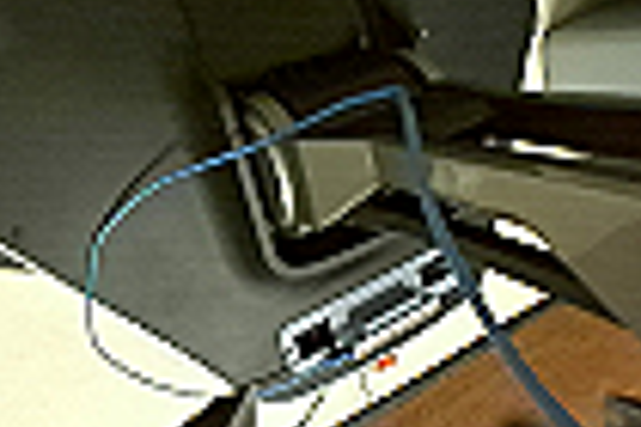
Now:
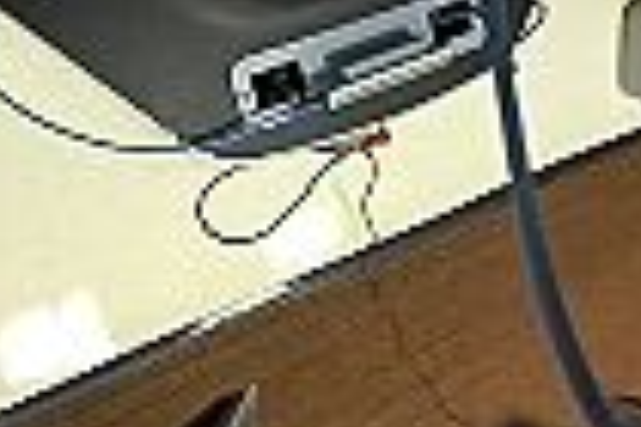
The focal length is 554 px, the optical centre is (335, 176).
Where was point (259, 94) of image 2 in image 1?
[300, 349]
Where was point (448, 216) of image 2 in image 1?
[432, 371]
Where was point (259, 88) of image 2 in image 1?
[300, 345]
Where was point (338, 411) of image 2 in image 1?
out of view
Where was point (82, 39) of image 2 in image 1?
[174, 332]
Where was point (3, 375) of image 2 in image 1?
out of view
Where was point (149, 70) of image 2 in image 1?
[220, 345]
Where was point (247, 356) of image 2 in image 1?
out of view
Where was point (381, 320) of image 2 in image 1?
out of view
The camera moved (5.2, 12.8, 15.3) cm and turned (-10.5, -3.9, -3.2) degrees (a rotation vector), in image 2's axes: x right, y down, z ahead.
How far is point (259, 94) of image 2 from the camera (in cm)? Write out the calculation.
In image 1: (300, 349)
Lens distortion: small
Without the rotation = (300, 349) rotated by (10.5, 3.9, 3.2) degrees = (332, 241)
Shift in y = 241 - 94 = 147 px
Pixels from centre = 241 - 176 = 65 px
Depth = (focal length · move down - pixels from centre · move ahead) / shift = (554 · 12.8 - 65 · 15.3) / 147 = (7091.2 - 994.5) / 147 = 6096.7 / 147 = 41.5 cm
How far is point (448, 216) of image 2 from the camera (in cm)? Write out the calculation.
In image 1: (432, 371)
Lens distortion: small
Without the rotation = (432, 371) rotated by (10.5, 3.9, 3.2) degrees = (458, 270)
Shift in y = 270 - 216 = 54 px
Pixels from centre = 270 - 176 = 94 px
Depth = (focal length · move down - pixels from centre · move ahead) / shift = (554 · 12.8 - 94 · 15.3) / 54 = (7091.2 - 1438.2) / 54 = 5653 / 54 = 104.7 cm
